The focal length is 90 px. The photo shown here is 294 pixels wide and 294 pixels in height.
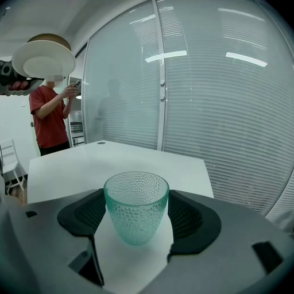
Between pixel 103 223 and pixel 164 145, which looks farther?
pixel 164 145

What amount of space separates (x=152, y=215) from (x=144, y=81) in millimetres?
706

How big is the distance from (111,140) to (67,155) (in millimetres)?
474

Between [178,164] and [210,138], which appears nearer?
[178,164]

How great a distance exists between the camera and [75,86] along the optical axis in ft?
1.546

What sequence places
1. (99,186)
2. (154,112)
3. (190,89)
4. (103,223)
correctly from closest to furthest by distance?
(103,223) → (99,186) → (190,89) → (154,112)

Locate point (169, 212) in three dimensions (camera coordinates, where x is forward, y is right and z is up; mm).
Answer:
(81, 26, -70)

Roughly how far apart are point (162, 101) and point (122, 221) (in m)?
0.581

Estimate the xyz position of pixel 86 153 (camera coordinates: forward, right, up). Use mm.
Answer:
(414, -337, -38)

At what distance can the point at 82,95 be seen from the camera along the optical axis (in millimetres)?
897

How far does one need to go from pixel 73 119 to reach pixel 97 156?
2.399 meters

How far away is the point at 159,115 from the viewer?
1.772 ft

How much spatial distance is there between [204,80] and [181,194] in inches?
23.30

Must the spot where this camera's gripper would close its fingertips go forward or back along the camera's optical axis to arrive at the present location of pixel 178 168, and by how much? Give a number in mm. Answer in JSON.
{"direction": "forward", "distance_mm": 219}

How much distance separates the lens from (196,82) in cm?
39.9

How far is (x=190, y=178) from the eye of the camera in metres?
0.263

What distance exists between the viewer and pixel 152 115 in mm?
578

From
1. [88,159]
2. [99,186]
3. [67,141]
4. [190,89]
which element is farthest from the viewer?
[67,141]

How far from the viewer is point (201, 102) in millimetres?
422

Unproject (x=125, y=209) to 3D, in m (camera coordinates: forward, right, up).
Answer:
(0.064, -0.018, -0.055)

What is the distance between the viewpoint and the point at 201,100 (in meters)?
0.419

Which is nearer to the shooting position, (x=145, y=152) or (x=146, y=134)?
(x=145, y=152)

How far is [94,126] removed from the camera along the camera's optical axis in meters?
0.904

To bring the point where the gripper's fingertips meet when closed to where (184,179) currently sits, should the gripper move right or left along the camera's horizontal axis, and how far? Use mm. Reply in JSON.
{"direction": "right", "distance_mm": 142}

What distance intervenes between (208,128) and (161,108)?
0.989ft

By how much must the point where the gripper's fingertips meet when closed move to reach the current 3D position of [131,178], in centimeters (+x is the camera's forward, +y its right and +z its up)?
(0.4, 0.1, 1.1)

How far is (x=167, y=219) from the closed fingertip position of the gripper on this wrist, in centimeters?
11.0
